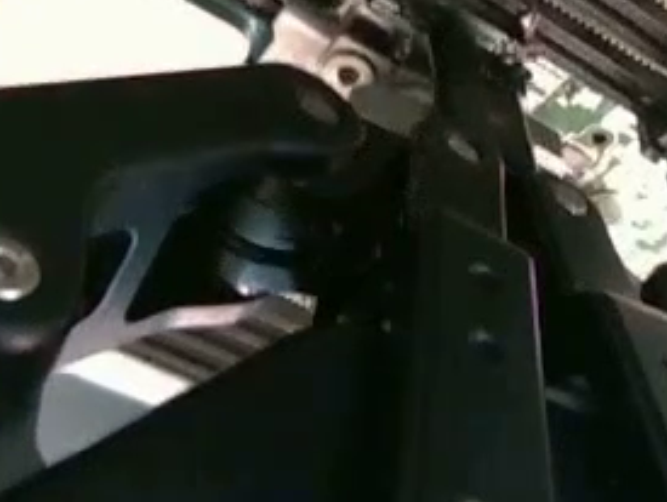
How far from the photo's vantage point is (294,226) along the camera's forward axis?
0.110 metres

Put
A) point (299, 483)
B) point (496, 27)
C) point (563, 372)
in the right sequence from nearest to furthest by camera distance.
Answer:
point (299, 483), point (563, 372), point (496, 27)

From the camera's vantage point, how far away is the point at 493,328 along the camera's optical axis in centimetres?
8.6

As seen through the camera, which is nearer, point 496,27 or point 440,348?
point 440,348

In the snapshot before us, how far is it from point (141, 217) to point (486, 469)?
0.139ft

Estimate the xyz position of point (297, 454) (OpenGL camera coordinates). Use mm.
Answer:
(-3, -15, -75)

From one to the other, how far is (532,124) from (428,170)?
0.188 feet

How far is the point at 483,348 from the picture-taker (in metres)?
0.083

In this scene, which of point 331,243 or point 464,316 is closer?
point 464,316

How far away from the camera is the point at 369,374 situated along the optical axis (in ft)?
0.278

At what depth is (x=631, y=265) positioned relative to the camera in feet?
0.615

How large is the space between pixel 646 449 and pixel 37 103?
6.3 centimetres

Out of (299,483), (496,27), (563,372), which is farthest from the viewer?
(496,27)

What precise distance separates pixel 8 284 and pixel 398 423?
0.101 feet

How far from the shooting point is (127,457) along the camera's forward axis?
0.070m

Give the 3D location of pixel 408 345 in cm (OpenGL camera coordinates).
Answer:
(0.6, -0.8, -8.1)

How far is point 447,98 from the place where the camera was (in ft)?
0.432

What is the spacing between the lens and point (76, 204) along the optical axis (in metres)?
0.083

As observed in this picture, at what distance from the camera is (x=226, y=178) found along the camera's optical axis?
0.101 meters

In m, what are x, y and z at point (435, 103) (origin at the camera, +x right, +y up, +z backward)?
(0.014, 0.020, -0.130)

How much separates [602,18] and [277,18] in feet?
0.163
